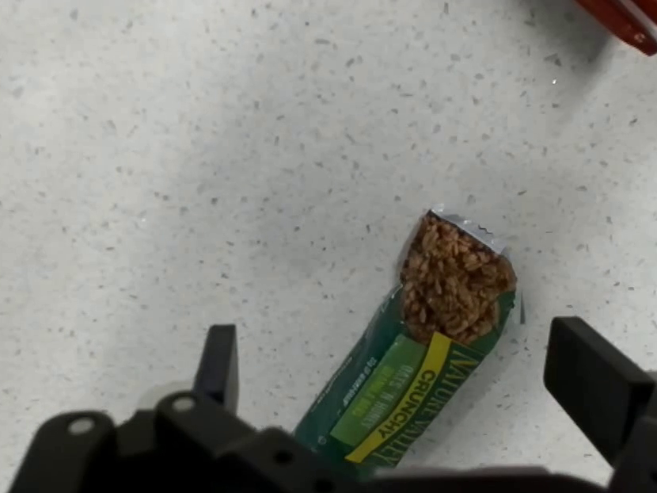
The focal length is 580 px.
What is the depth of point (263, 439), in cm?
9.4
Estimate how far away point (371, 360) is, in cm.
21.9
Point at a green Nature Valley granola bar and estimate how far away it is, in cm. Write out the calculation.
Pixel: (432, 334)
Opposite edges: (370, 323), (465, 380)
Apparent span = sqrt((465 - 370)**2 + (380 - 323)**2) = 111 px
Actual span ~ 4.2 cm
Distance from the camera = focal length * actual span / apparent span = 580 * 4.2 / 111 = 21.9 cm
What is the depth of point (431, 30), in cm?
18.8
